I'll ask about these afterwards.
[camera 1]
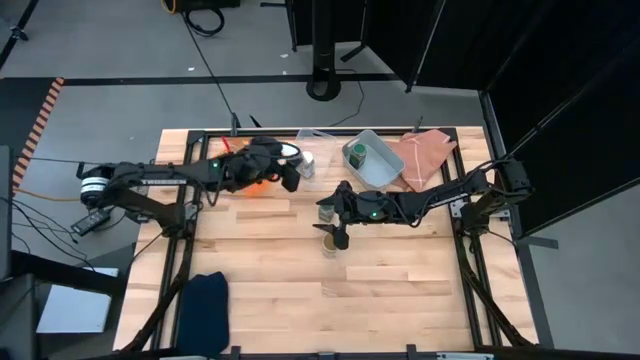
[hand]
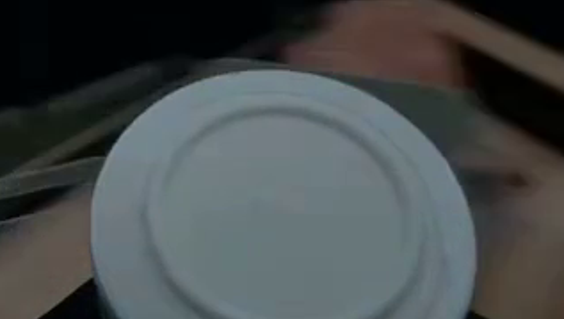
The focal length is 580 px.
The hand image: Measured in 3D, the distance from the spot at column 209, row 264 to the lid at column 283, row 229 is 1.0 cm.
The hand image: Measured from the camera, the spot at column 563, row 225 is 50.1 cm away.
